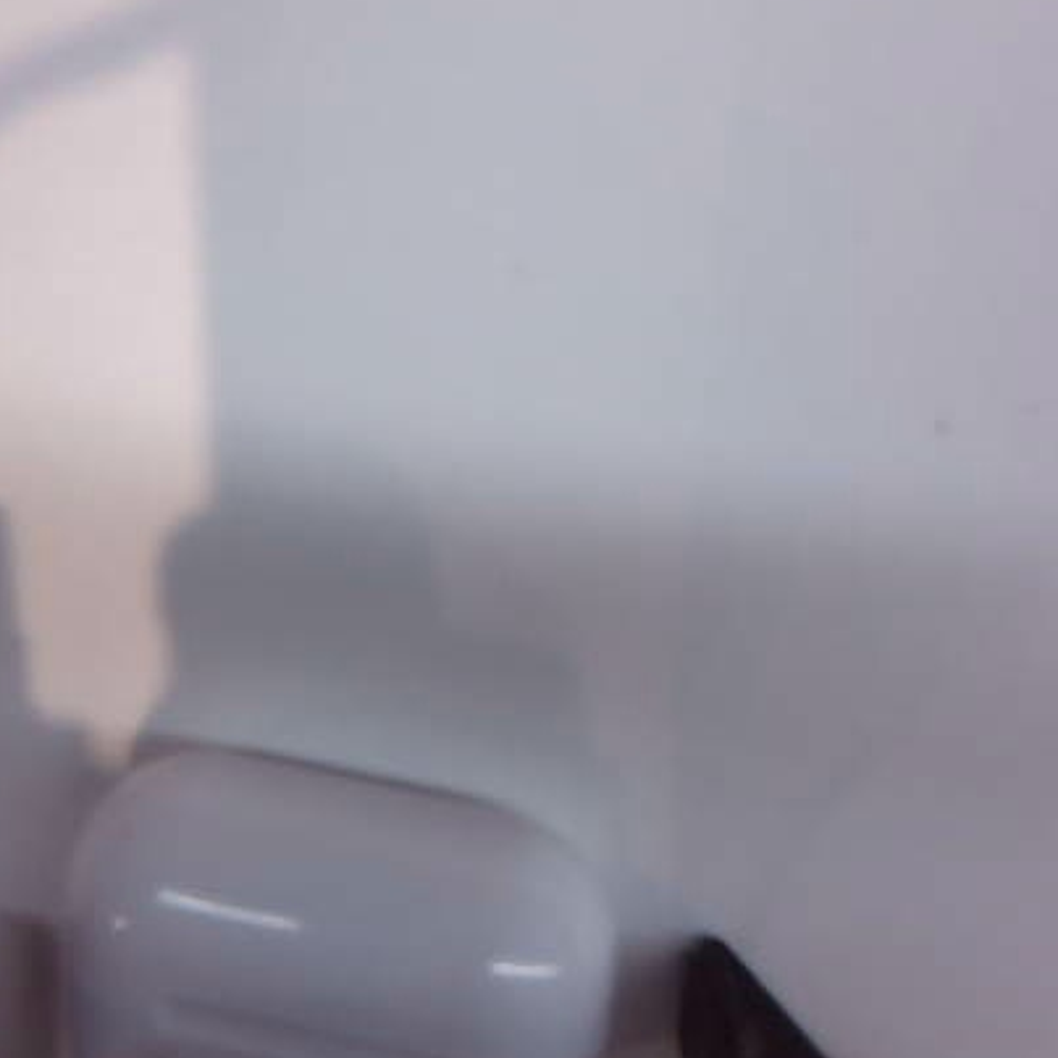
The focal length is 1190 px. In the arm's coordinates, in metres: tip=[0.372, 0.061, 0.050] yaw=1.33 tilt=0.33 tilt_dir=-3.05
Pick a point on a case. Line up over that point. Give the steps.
Case: pixel (339, 972)
Spot straight below the gripper: (334, 985)
Error right in the image ≈ 0.001 m
Error up in the image ≈ 0.007 m
Image right, in the arm's axes = (cos(yaw), sin(yaw)) = (cos(1.33), sin(1.33)) = (0.238, 0.971)
Image up, in the arm's axes = (-sin(yaw), cos(yaw)) = (-0.971, 0.238)
Move = error right × image right + error up × image up = 0.001 × (0.238, 0.971) + 0.007 × (-0.971, 0.238) = (-0.007, 0.003) m
Target = tip + move = (0.372, 0.061) + (-0.007, 0.003) = (0.365, 0.064) m
Length of the move = √((-0.007)² + 0.003²) = 0.008 m
Already lined up (within 0.02 m)? 0.008 < 0.02, so yes
